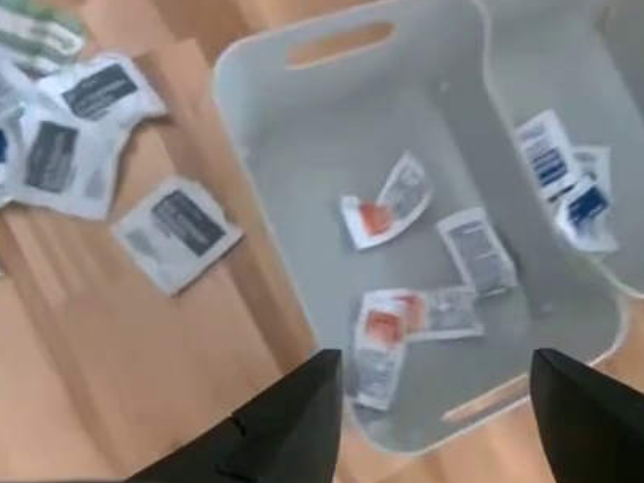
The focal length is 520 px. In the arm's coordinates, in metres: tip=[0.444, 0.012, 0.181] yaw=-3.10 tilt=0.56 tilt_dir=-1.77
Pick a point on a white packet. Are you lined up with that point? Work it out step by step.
White packet: pixel (175, 234)
Going straight down, the gripper lands at: (366, 372)
Gap right in the picture ≈ -0.106 m
Gap up in the picture ≈ 0.072 m
Picture right, in the arm's axes = (cos(yaw), sin(yaw)) = (cos(-3.10), sin(-3.10)) = (-0.999, -0.042)
Picture up, in the arm's axes = (-sin(yaw), cos(yaw)) = (0.042, -0.999)
Move = gap right · picture right + gap up · picture up = -0.106 · (-0.999, -0.042) + 0.072 · (0.042, -0.999) = (0.109, -0.067) m
Target = tip + move = (0.444, 0.012) + (0.109, -0.067) = (0.553, -0.055) m
Distance to move = √(0.109² + (-0.067)²) = 0.128 m
Lined up (within 0.02 m)? 0.128 ≥ 0.02, so no
